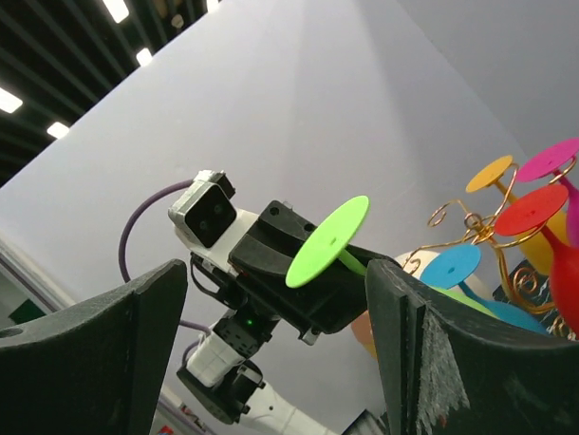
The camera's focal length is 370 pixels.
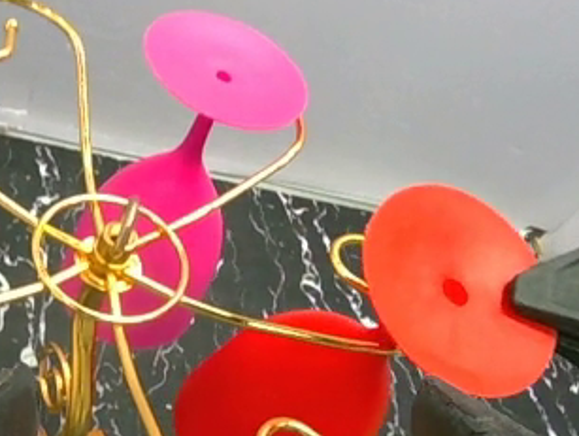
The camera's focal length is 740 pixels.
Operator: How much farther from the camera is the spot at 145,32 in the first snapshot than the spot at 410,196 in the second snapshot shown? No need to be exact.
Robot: 2.5 m
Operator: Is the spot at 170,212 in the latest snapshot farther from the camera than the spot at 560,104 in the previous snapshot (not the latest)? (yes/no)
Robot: no
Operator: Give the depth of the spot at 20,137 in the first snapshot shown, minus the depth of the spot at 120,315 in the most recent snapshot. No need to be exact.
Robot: 2.4 m
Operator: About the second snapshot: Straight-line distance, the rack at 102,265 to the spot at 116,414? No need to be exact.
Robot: 0.4 m
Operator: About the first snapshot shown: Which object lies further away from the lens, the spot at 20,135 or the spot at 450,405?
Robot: the spot at 20,135
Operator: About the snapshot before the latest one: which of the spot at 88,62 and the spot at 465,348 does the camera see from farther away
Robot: the spot at 88,62
